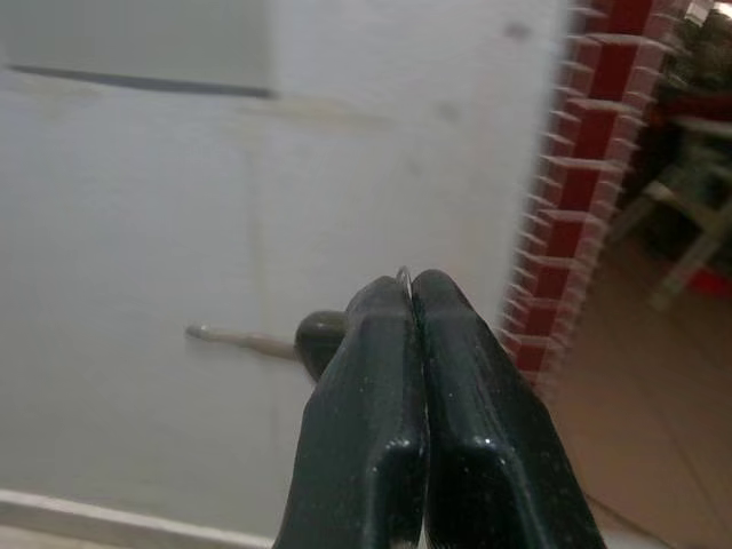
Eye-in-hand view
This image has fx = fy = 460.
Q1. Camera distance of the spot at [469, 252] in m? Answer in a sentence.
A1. The photo places the spot at [469, 252] at a depth of 0.459 meters.

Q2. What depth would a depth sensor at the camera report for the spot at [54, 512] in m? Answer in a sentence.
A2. Along the camera's viewing axis, the spot at [54, 512] is 0.860 meters out.

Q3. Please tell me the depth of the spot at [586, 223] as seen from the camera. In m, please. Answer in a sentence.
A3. Measured from the camera, the spot at [586, 223] is 0.394 meters away.

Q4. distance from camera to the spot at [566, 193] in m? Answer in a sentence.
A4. The spot at [566, 193] is at a depth of 0.388 meters.

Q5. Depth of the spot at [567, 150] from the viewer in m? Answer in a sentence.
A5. The depth of the spot at [567, 150] is 0.373 meters.

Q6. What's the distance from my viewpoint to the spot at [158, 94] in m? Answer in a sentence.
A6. In camera coordinates, the spot at [158, 94] has a depth of 0.430 meters.

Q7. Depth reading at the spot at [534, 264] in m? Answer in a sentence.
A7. Seen from the camera, the spot at [534, 264] lies at a depth of 0.429 meters.

